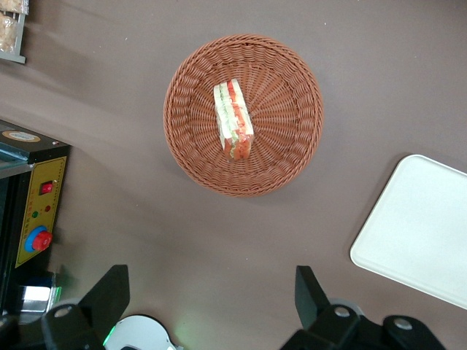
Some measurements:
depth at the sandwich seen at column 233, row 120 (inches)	18
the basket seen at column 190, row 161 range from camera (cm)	55
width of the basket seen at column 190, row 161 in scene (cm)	29
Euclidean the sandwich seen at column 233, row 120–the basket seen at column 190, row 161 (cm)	14
